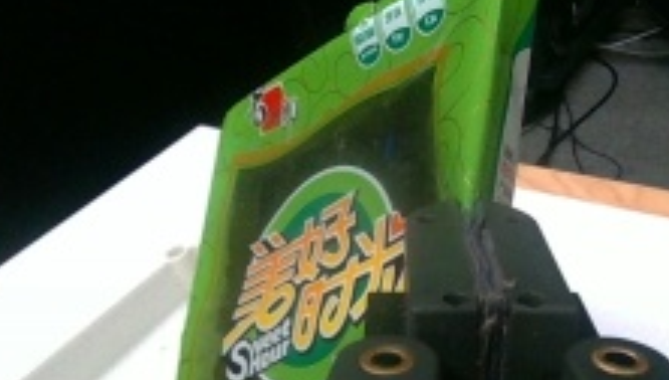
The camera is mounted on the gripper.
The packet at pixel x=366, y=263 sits 0.129 m from the camera.
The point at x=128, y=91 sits 1.350 m from the camera.
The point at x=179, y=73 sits 1.434 m from the camera.
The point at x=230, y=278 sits 0.174 m from the camera.
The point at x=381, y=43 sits 0.143 m from the camera.
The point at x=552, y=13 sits 1.762 m from the camera.
